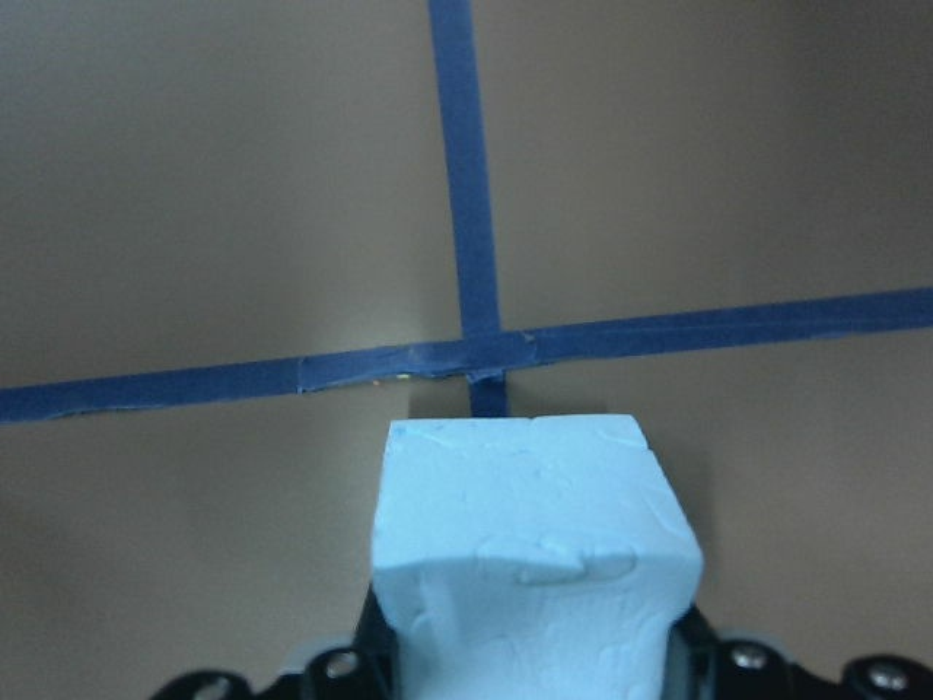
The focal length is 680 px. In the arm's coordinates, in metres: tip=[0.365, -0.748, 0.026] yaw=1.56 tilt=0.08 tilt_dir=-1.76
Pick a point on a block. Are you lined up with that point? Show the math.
Block: at (540, 560)
Spot straight below the gripper: (520, 551)
Error right in the image ≈ 0.005 m
Error up in the image ≈ 0.025 m
Image right, in the arm's axes = (cos(yaw), sin(yaw)) = (cos(1.56), sin(1.56)) = (0.011, 1.000)
Image up, in the arm's axes = (-sin(yaw), cos(yaw)) = (-1.000, 0.011)
Move = error right · image right + error up · image up = 0.005 · (0.011, 1.000) + 0.025 · (-1.000, 0.011) = (-0.025, 0.005) m
Target = tip + move = (0.365, -0.748) + (-0.025, 0.005) = (0.340, -0.743) m
Distance to move = √((-0.025)² + 0.005²) = 0.025 m
Lined up (within 0.02 m)? 0.025 ≥ 0.02, so no
